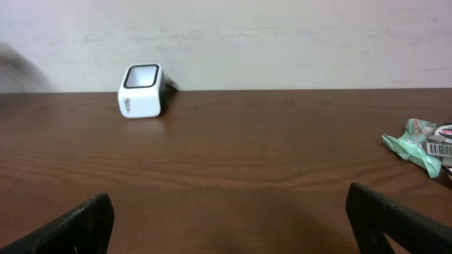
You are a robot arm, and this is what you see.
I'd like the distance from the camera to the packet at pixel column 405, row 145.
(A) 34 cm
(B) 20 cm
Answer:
(A) 34 cm
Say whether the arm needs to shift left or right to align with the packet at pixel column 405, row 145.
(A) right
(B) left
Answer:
(A) right
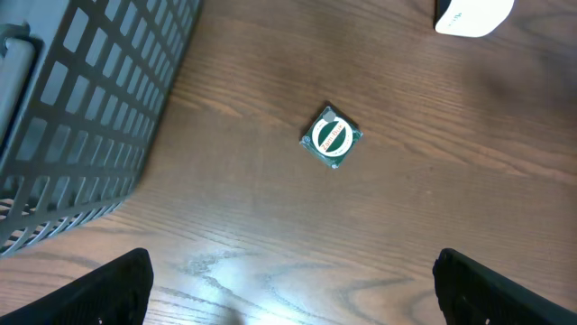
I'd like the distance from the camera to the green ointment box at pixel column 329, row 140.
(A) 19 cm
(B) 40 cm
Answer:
(B) 40 cm
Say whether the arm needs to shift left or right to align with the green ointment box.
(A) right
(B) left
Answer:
(A) right
